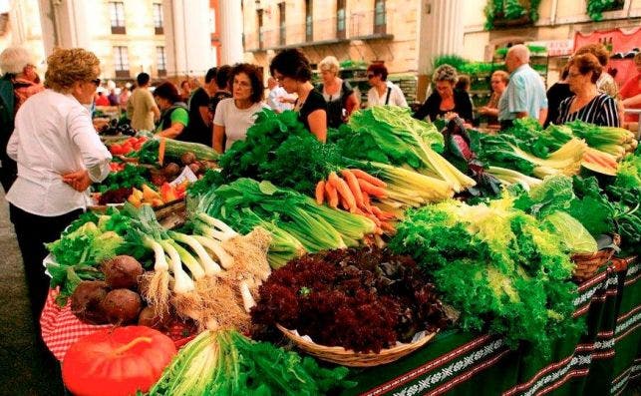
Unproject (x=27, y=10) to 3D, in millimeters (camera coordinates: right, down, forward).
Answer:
(-22654, -14487, 36031)

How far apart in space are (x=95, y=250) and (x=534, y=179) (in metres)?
2.72

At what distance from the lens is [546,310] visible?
187 cm

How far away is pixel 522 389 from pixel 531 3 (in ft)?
61.5

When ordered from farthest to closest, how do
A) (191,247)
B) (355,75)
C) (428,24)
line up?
(355,75) → (428,24) → (191,247)

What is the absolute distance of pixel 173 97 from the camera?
18.9ft

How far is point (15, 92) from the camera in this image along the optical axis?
4.25 metres

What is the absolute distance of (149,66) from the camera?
3784 centimetres

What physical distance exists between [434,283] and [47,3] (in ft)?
36.7

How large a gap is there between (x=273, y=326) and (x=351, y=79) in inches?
654

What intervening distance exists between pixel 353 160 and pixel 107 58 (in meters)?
39.4

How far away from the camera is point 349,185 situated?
8.15 ft

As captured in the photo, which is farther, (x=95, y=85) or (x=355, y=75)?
(x=355, y=75)

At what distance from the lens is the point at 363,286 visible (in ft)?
5.46

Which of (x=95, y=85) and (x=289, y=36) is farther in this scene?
(x=289, y=36)

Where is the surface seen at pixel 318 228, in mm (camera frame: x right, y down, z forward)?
(-10, 151, 2281)

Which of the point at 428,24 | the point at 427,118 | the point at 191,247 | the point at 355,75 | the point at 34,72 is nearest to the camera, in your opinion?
the point at 191,247

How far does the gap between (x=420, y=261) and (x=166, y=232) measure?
121 cm

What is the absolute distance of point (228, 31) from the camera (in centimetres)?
1216

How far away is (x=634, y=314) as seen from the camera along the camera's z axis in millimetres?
3014

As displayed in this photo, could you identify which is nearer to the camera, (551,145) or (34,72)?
(551,145)

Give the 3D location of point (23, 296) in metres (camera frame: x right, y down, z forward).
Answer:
(-2.77, 0.92, 4.34)

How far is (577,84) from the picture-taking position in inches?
169
